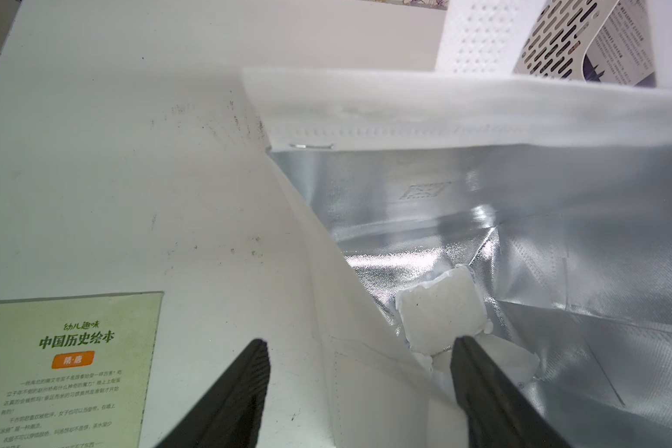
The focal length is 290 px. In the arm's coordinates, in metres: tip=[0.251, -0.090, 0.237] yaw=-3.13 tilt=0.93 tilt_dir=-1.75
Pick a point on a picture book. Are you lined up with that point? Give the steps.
Picture book: at (56, 370)
Going straight down, the gripper lands at: (309, 336)
Offset right in the image ≈ -0.211 m
Offset up in the image ≈ -0.023 m
Image right, in the arm's axes = (cos(yaw), sin(yaw)) = (cos(-3.13), sin(-3.13)) = (-1.000, -0.012)
Image up, in the arm's axes = (-sin(yaw), cos(yaw)) = (0.012, -1.000)
Move = offset right × image right + offset up × image up = -0.211 × (-1.000, -0.012) + (-0.023) × (0.012, -1.000) = (0.211, 0.026) m
New position = tip + move = (0.251, -0.090) + (0.211, 0.026) = (0.462, -0.064) m
Distance to move = √(0.211² + 0.026²) = 0.213 m
Lined up (within 0.02 m)? 0.213 ≥ 0.02, so no
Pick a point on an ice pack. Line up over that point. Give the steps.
Ice pack: at (441, 312)
Going straight down, the gripper lands at: (309, 336)
Offset right in the image ≈ 0.129 m
Offset up in the image ≈ 0.020 m
Image right, in the arm's axes = (cos(yaw), sin(yaw)) = (cos(-3.13), sin(-3.13)) = (-1.000, -0.012)
Image up, in the arm's axes = (-sin(yaw), cos(yaw)) = (0.012, -1.000)
Move = offset right × image right + offset up × image up = 0.129 × (-1.000, -0.012) + 0.020 × (0.012, -1.000) = (-0.129, -0.022) m
New position = tip + move = (0.251, -0.090) + (-0.129, -0.022) = (0.122, -0.112) m
Distance to move = √((-0.129)² + (-0.022)²) = 0.131 m
Lined up already (within 0.02 m)? 0.131 ≥ 0.02, so no
